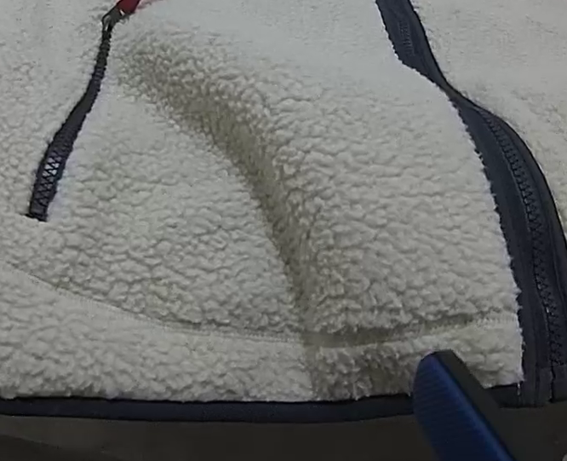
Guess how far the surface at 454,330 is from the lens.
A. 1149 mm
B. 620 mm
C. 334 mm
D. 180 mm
D.
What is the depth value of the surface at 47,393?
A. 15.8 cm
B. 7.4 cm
A.
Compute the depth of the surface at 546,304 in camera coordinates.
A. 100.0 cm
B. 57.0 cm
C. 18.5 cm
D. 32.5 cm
C.
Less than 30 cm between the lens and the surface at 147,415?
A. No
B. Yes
B.
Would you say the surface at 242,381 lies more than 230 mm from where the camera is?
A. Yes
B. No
B.
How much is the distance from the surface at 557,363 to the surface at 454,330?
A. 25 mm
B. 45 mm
B.
